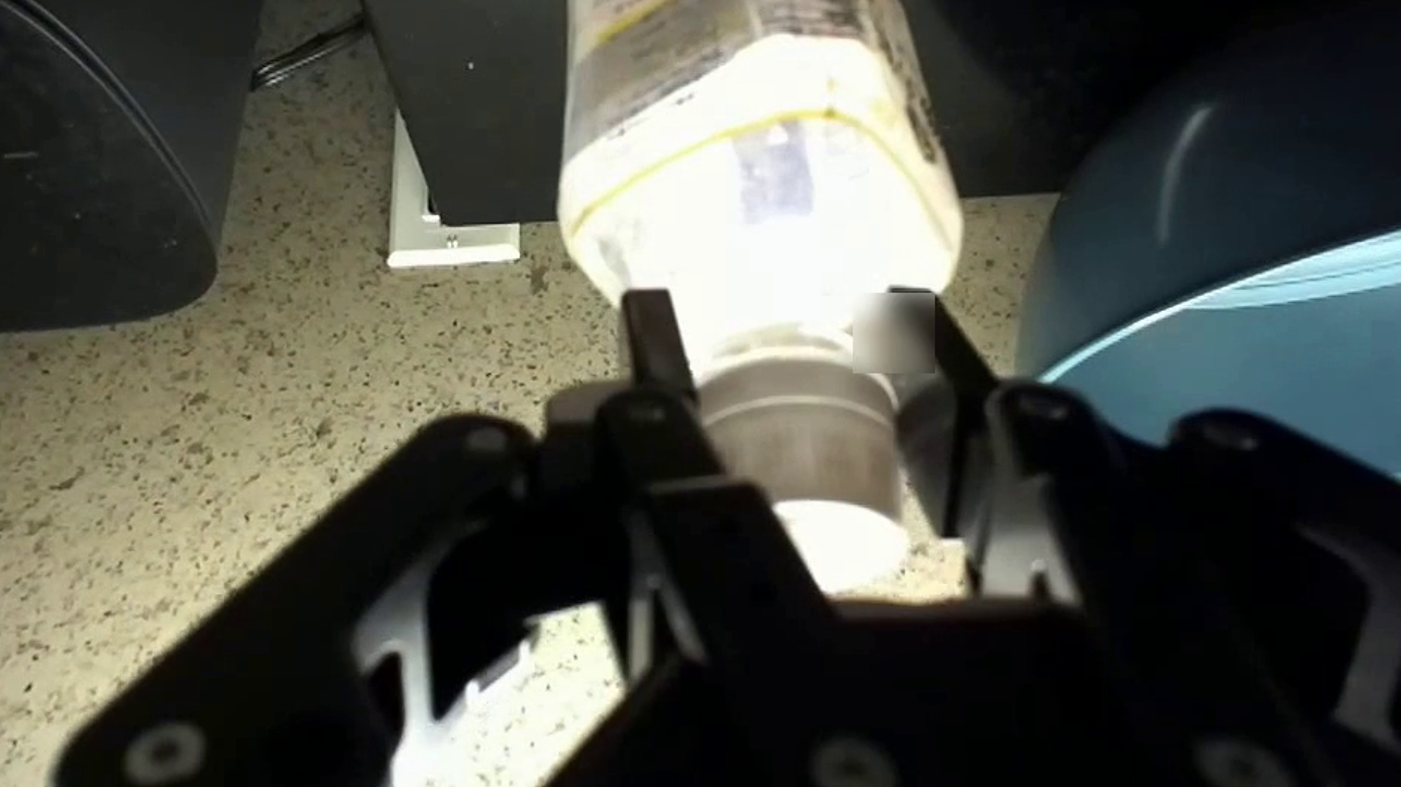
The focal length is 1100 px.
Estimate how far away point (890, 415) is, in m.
0.158
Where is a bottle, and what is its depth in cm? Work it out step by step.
Position in the image: (749, 45)
Endpoints: (557, 210), (930, 103)
Span in pixels = sqrt((930 - 557)^2 + (210 - 103)^2) = 388 px
Physical span: about 6.6 cm
Distance = focal length * physical span / span in pixels = 1100 * 6.6 / 388 = 18.7 cm
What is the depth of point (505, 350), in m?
0.549
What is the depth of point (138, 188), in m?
0.435
